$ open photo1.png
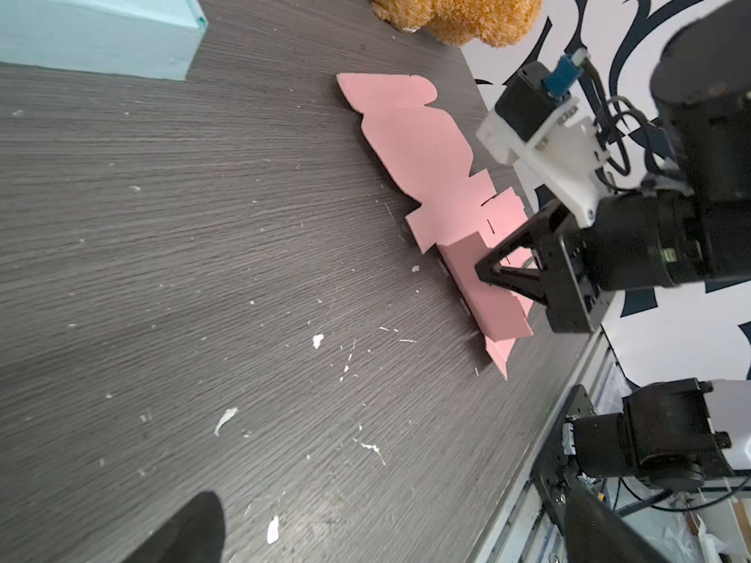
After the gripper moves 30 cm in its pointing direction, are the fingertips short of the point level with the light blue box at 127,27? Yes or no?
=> no
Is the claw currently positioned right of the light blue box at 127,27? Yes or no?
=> yes
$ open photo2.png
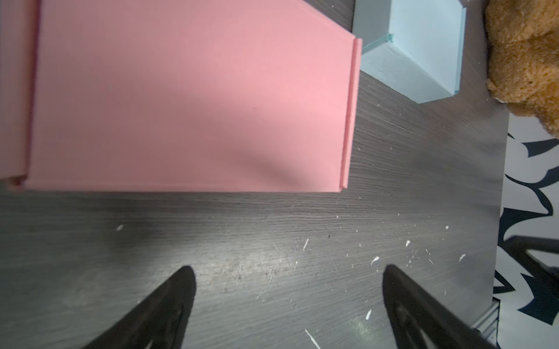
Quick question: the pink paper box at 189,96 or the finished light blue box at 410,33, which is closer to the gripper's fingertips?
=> the pink paper box
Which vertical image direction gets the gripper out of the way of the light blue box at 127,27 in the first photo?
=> down
